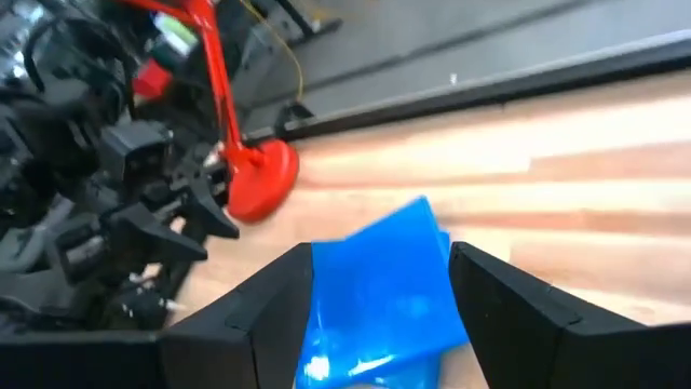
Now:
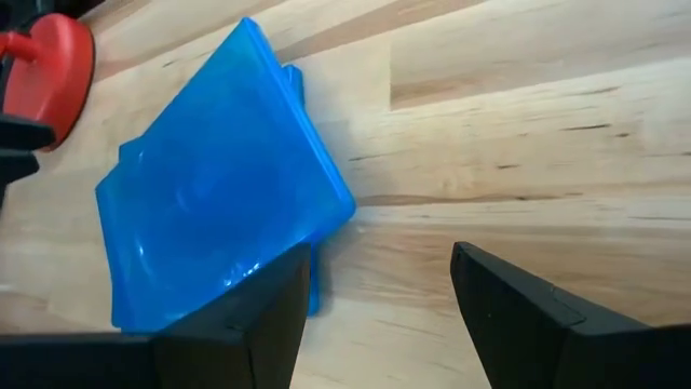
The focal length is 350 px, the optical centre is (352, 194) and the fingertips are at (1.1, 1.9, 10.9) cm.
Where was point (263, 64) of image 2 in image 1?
[433, 230]
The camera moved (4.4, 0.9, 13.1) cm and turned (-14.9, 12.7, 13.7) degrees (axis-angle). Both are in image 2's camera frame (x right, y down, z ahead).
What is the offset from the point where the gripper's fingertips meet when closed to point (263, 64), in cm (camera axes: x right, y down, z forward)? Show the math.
In image 1: (433, 230)
Lens distortion: small
With the camera's turn undone = (433, 230) rotated by (14.9, -12.7, -13.7) degrees = (350, 128)
Disparity in x = 350 - 263 = 87 px
Pixels from centre = 350 - 352 = -2 px
Depth = (focal length * move right - pixels from centre * move ahead) / disparity = (350 * 4.4 - (-2) * 13.1) / 87 = (1540 - (-26.2)) / 87 = 1566.2 / 87 = 18.0 cm
Right of the camera = (x - centre x) * depth / focal length = (263 - 352) * 18.0 / 350 = -4.6 cm
Down from the camera = (y - centre y) * depth / focal length = (64 - 194) * 18.0 / 350 = -6.7 cm
Offset = (right, down, depth) - fingertips = (-4.6, -6.7, 18.0) - (1.1, 1.9, 10.9) = (-5.7, -8.6, 7.1) cm
Would the fingertips close on that exact spot? no
